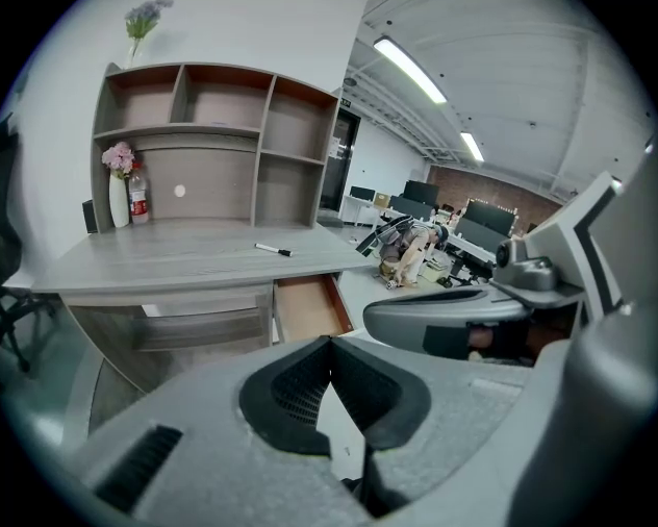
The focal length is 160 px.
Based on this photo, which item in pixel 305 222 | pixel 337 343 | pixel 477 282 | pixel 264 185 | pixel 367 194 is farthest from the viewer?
pixel 367 194

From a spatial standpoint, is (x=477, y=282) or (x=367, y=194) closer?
(x=477, y=282)

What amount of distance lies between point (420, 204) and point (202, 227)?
2.603m

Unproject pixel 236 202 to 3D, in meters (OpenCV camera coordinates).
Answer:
(-0.388, -0.256, 0.583)

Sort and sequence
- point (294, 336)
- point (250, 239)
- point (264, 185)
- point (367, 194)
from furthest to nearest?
point (367, 194), point (264, 185), point (250, 239), point (294, 336)

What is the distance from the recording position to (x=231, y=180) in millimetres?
531

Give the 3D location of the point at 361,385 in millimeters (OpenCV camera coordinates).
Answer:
(18, 67, 72)

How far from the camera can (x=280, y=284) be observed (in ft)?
1.532

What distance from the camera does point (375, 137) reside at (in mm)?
3309

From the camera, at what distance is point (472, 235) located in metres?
1.537

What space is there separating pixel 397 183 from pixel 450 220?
306.3 cm

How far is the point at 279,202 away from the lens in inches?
26.34

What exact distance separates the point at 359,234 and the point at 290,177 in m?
2.805

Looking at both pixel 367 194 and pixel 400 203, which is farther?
pixel 367 194

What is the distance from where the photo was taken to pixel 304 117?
51.8cm

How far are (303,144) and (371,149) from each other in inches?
154.14

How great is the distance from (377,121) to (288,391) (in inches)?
188.30

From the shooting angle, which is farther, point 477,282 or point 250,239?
point 477,282

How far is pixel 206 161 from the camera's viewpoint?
446 millimetres

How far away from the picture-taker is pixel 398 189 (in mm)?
4333

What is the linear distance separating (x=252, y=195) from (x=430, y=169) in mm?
6262

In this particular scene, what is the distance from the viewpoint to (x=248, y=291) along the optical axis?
1.169 ft

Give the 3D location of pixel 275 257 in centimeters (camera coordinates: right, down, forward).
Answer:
(-13.6, -1.4, 38.7)
